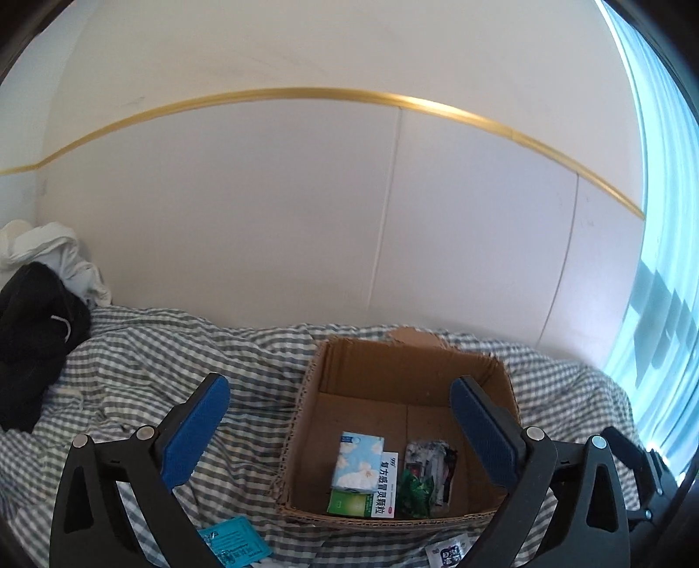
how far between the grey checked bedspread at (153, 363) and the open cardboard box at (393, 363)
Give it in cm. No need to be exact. About 41cm
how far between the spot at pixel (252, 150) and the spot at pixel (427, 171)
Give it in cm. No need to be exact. About 30cm
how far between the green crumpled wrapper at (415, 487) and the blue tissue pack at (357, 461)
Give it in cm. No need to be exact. About 10cm
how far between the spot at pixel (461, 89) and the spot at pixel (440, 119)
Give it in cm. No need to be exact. About 8cm
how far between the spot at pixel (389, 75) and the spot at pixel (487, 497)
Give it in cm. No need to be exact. About 67cm
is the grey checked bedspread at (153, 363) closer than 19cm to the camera No
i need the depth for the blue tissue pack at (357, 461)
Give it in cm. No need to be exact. About 26cm
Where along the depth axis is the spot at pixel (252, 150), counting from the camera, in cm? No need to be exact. About 41cm
